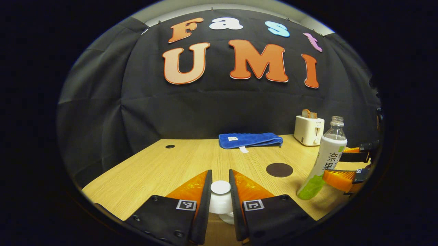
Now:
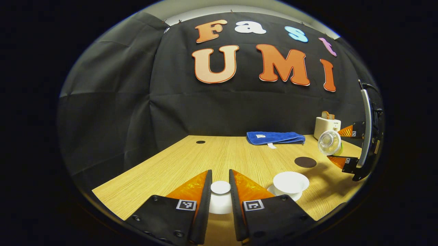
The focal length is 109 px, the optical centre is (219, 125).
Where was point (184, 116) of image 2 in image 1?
[154, 120]
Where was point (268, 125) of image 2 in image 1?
[242, 126]
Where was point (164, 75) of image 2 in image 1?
[134, 78]
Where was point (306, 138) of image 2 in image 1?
[285, 140]
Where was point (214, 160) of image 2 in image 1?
[177, 166]
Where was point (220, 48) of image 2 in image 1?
[190, 47]
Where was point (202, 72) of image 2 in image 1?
[170, 72]
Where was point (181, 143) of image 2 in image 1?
[151, 148]
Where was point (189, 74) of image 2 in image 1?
[159, 76]
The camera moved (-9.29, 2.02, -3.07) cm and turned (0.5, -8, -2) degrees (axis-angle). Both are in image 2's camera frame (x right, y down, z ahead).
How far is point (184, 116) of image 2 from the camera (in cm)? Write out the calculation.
Match in image 1: (154, 120)
Lens distortion: too large to triangulate
Depth ≈ 72.7 cm
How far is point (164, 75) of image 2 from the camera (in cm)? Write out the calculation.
Match in image 1: (134, 78)
Lens distortion: too large to triangulate
Depth ≈ 59.4 cm
